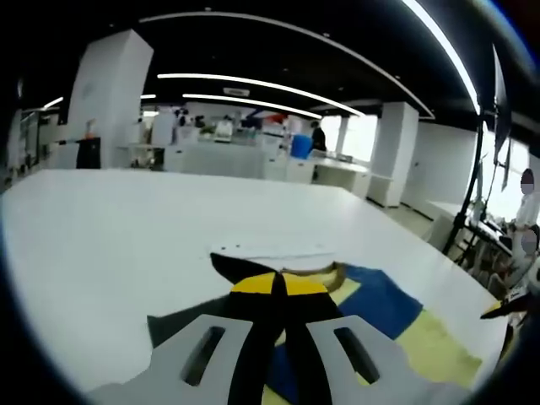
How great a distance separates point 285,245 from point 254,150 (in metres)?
0.701

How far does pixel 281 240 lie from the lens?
0.425 m

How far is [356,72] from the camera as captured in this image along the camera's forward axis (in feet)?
8.819

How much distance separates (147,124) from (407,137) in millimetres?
5088

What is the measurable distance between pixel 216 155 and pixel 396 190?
4176mm

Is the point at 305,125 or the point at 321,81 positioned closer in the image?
the point at 321,81

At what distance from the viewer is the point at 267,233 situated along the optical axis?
1.465 ft

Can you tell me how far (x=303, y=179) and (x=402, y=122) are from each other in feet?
9.751

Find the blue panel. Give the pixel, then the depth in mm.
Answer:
(380,295), 264 mm

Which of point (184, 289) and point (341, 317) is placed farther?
point (184, 289)

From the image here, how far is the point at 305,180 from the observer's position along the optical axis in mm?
2509

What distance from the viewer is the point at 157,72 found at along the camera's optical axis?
317.2cm

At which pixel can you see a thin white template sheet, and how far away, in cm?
[270,249], 38.1 cm

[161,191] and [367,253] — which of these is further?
[161,191]

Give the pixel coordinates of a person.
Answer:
(525, 228)

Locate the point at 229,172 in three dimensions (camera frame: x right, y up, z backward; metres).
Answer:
(-0.263, 0.146, -0.945)

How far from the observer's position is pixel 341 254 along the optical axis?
0.402 m

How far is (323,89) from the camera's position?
4317 millimetres

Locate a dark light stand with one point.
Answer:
(460, 219)

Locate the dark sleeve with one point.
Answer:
[181,321]

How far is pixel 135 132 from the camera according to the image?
1639 mm

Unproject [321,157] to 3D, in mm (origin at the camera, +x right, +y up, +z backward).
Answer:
(910, 876, -3594)
